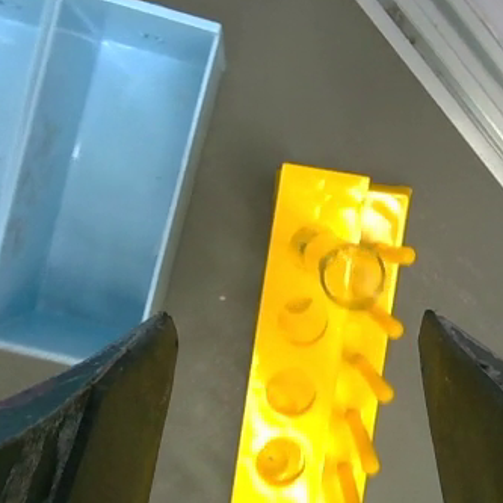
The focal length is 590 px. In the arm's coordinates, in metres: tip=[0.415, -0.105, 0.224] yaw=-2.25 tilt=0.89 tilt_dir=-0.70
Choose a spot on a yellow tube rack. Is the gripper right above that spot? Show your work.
Yellow tube rack: at (307, 461)
Going straight down, the gripper lands at: (295, 297)
Error right in the image ~ 0.005 m
Error up in the image ~ -0.073 m
Image right, in the arm's axes = (cos(yaw), sin(yaw)) = (cos(-2.25), sin(-2.25)) = (-0.628, -0.778)
Image up, in the arm's axes = (-sin(yaw), cos(yaw)) = (0.778, -0.628)
Move = error right * image right + error up * image up = 0.005 * (-0.628, -0.778) + (-0.073) * (0.778, -0.628) = (-0.060, 0.042) m
Goal = tip + move = (0.415, -0.105) + (-0.060, 0.042) = (0.355, -0.063) m
Distance to move = sqrt((-0.060)**2 + 0.042**2) = 0.073 m
Lined up (within 0.02 m)? 0.073 >= 0.02, so no
